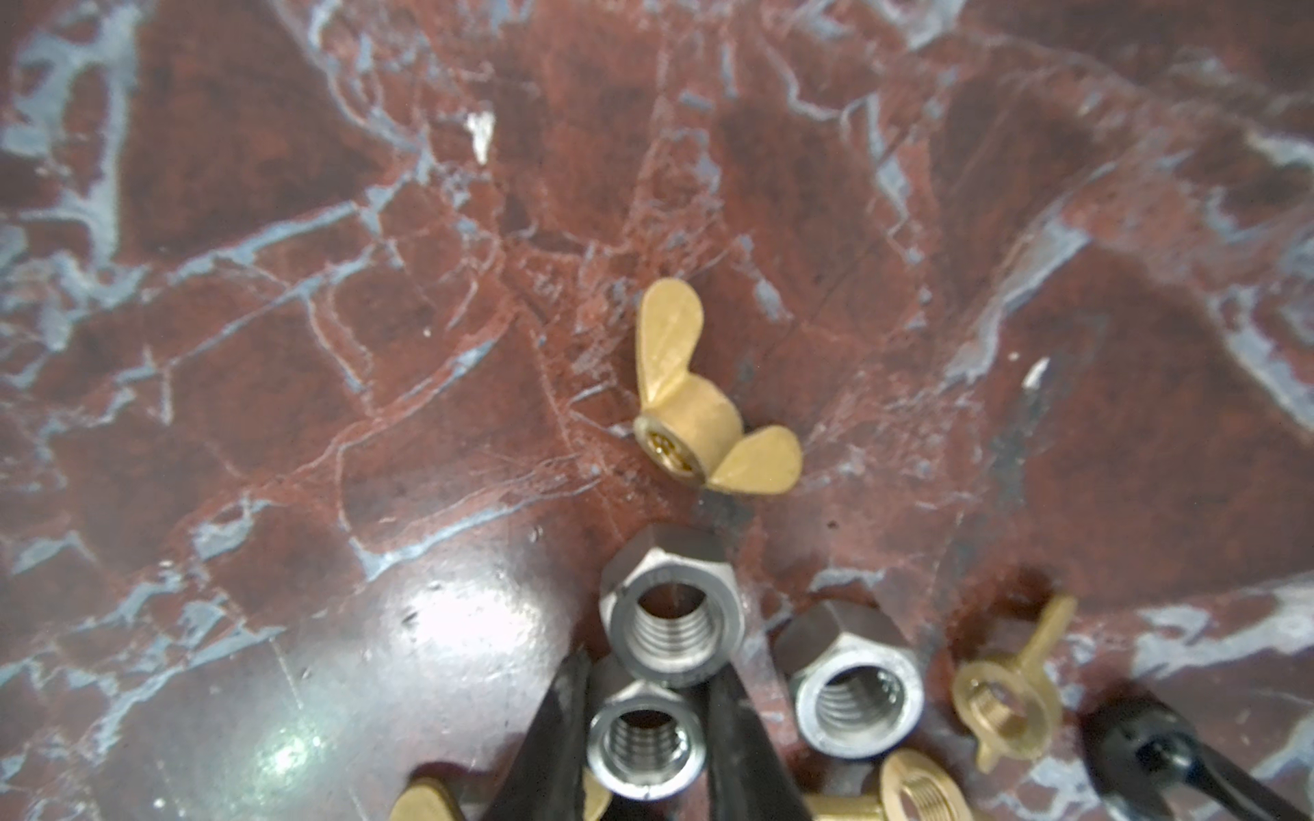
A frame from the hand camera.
### To place the adjacent nut at (645, 750) at the silver nut at (846, 659), which direction across the image would it travel, left or right?
(1) right (2) left
(1) right

### From this view, does the silver nut at (846, 659) appear wider than 1 centimeter?
(1) No (2) Yes
(2) Yes

### Judging by the image, which way, down or up, should the brass wing nut at (690, 437) go to reach the adjacent nut at (645, 750)?
(1) down (2) up
(1) down

### For the brass wing nut at (690, 437) to reach the silver nut at (846, 659), which vertical direction in the image does it need to move?
(1) down (2) up
(1) down

